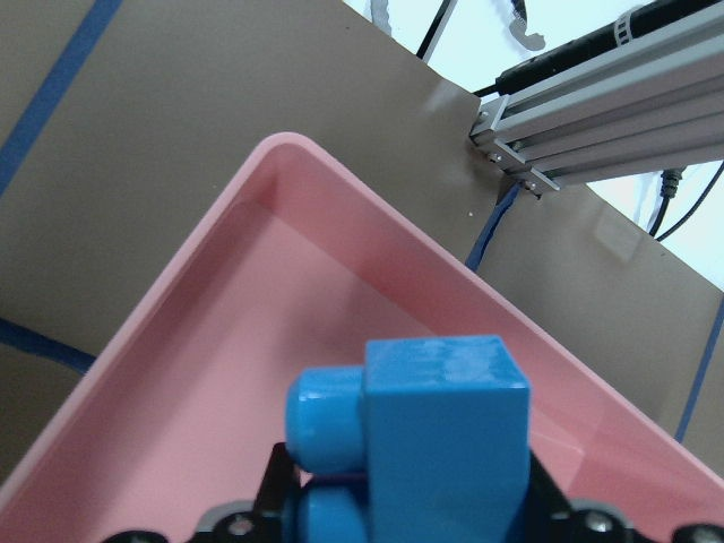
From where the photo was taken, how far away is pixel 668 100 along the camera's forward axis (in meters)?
0.218

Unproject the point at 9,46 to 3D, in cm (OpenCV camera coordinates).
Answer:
(-16.1, -10.1, 23.4)

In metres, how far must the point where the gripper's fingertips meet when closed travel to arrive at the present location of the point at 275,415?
0.139

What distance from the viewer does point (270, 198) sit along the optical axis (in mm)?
266

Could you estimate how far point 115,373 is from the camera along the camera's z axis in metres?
0.254

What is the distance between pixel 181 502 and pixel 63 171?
0.174 m

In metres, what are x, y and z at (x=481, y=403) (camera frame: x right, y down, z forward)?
(0.025, 0.029, 0.115)

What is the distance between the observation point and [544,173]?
324mm

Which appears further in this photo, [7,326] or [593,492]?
[593,492]

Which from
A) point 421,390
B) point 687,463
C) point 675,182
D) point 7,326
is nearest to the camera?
point 421,390

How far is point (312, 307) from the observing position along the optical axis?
28.7cm

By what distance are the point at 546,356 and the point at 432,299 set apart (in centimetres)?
6.1

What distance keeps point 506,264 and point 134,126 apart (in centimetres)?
23.2

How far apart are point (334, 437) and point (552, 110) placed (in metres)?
0.205

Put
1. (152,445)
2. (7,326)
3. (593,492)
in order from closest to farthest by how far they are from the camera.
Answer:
(7,326) → (152,445) → (593,492)

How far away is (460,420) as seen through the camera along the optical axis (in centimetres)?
11.6

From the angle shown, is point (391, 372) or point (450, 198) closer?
point (391, 372)

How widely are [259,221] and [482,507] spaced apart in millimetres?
195

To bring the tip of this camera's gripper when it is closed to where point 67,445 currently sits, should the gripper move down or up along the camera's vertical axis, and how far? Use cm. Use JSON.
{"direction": "down", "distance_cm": 2.4}

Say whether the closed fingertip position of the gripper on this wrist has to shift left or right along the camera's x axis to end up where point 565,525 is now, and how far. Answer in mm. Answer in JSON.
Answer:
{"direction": "right", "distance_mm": 29}

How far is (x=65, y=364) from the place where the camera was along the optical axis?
0.813 ft

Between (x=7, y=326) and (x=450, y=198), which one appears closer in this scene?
(x=7, y=326)

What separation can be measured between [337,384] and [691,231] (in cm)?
51.0

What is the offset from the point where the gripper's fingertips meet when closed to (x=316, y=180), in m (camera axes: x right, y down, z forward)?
(-0.033, -0.095, 0.053)

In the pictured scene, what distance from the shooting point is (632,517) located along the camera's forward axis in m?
0.320

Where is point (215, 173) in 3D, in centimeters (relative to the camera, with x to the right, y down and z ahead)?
(-7.8, -5.0, 27.0)

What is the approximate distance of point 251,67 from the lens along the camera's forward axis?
0.275 metres
